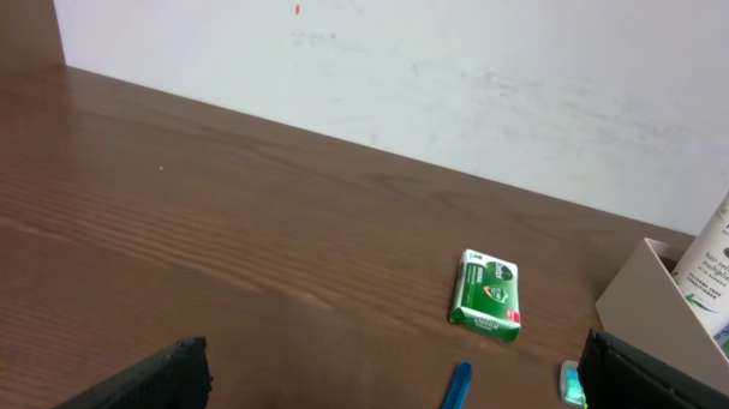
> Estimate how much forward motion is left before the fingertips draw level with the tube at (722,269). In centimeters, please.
17.6
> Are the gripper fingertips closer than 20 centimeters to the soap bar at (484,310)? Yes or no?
No
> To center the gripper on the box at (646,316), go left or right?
right
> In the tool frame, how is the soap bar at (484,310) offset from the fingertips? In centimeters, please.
right by 8.2, down by 14.3, forward by 19.0
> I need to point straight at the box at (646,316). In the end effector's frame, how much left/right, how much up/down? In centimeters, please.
right by 21.8, down by 14.6
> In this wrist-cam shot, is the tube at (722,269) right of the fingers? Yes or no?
Yes
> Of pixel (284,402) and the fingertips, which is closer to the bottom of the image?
Pixel (284,402)
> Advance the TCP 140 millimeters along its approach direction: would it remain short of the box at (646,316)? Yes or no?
Yes
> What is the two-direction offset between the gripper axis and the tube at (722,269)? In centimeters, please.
right by 25.6, down by 9.3
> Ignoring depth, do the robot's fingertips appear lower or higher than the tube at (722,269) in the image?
Lower
